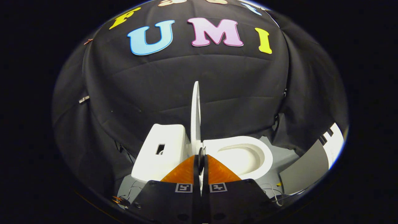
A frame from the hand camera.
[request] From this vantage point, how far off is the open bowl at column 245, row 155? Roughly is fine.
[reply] The open bowl at column 245, row 155 sits about 0.56 metres away.
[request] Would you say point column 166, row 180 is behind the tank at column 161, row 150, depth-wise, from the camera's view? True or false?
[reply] false
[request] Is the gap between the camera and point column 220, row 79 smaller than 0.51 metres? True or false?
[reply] false
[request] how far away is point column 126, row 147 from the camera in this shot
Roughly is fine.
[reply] Roughly 0.79 metres from the viewpoint.
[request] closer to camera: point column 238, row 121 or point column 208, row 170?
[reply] point column 208, row 170
